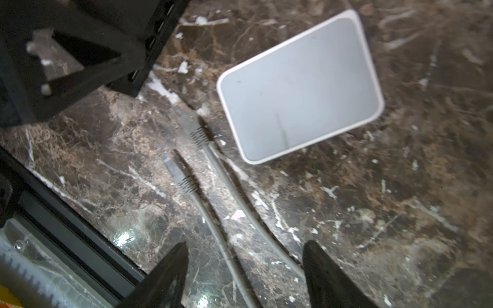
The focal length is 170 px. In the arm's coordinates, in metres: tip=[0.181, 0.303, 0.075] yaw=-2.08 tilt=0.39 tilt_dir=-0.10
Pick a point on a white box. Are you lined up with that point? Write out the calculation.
White box: pixel (298, 85)
Spot straight below the gripper: (256, 202)
Error right in the picture ≈ 0.033 m
Error up in the picture ≈ 0.091 m
Picture right, in the arm's axes = (cos(yaw), sin(yaw)) = (cos(-2.08), sin(-2.08)) = (-0.487, -0.873)
Picture up, in the arm's axes = (-sin(yaw), cos(yaw)) = (0.873, -0.487)
Move = error right × picture right + error up × picture up = 0.033 × (-0.487, -0.873) + 0.091 × (0.873, -0.487) = (0.063, -0.073) m
Target = tip + move = (0.181, 0.303) + (0.063, -0.073) = (0.244, 0.230) m
Distance to move = √(0.063² + (-0.073)²) = 0.096 m
Lined up (within 0.02 m)? 0.096 ≥ 0.02, so no
